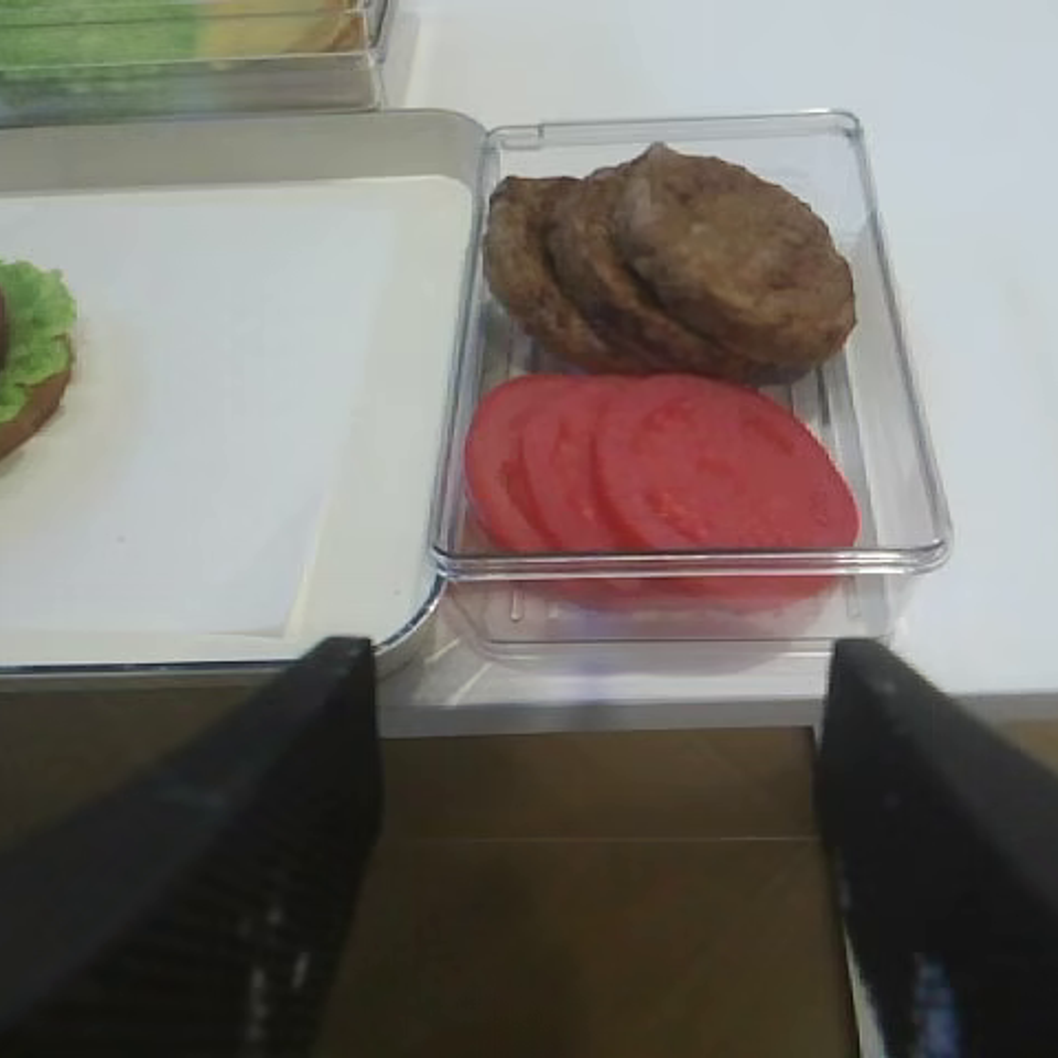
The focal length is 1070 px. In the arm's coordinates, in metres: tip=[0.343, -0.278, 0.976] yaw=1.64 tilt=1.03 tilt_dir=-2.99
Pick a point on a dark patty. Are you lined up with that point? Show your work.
Dark patty: at (521, 203)
Spot straight below the gripper: (682, 1020)
Error right in the image ≈ -0.041 m
Error up in the image ≈ 0.239 m
Image right, in the arm's axes = (cos(yaw), sin(yaw)) = (cos(1.64), sin(1.64)) = (-0.069, 0.998)
Image up, in the arm's axes = (-sin(yaw), cos(yaw)) = (-0.998, -0.069)
Move = error right × image right + error up × image up = -0.041 × (-0.069, 0.998) + 0.239 × (-0.998, -0.069) = (-0.236, -0.057) m
New position = tip + move = (0.343, -0.278) + (-0.236, -0.057) = (0.107, -0.335) m
Length of the move = √((-0.236)² + (-0.057)²) = 0.243 m
Lined up (within 0.02 m)? 0.243 ≥ 0.02, so no
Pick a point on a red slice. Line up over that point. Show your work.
Red slice: at (497, 479)
Spot straight below the gripper: (682, 1020)
Error right in the image ≈ -0.044 m
Error up in the image ≈ 0.131 m
Image right, in the arm's axes = (cos(yaw), sin(yaw)) = (cos(1.64), sin(1.64)) = (-0.069, 0.998)
Image up, in the arm's axes = (-sin(yaw), cos(yaw)) = (-0.998, -0.069)
Move = error right × image right + error up × image up = -0.044 × (-0.069, 0.998) + 0.131 × (-0.998, -0.069) = (-0.128, -0.053) m
New position = tip + move = (0.343, -0.278) + (-0.128, -0.053) = (0.215, -0.331) m
Length of the move = √((-0.128)² + (-0.053)²) = 0.139 m
Already lined up (within 0.02 m)? 0.139 ≥ 0.02, so no
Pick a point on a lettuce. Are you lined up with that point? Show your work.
Lettuce: at (40, 309)
Spot straight below the gripper: (682, 1020)
Error right in the image ≈ -0.214 m
Error up in the image ≈ 0.226 m
Image right, in the arm's axes = (cos(yaw), sin(yaw)) = (cos(1.64), sin(1.64)) = (-0.069, 0.998)
Image up, in the arm's axes = (-sin(yaw), cos(yaw)) = (-0.998, -0.069)
Move = error right × image right + error up × image up = -0.214 × (-0.069, 0.998) + 0.226 × (-0.998, -0.069) = (-0.211, -0.229) m
New position = tip + move = (0.343, -0.278) + (-0.211, -0.229) = (0.132, -0.507) m
Length of the move = √((-0.211)² + (-0.229)²) = 0.311 m
Lined up (within 0.02 m)? 0.311 ≥ 0.02, so no
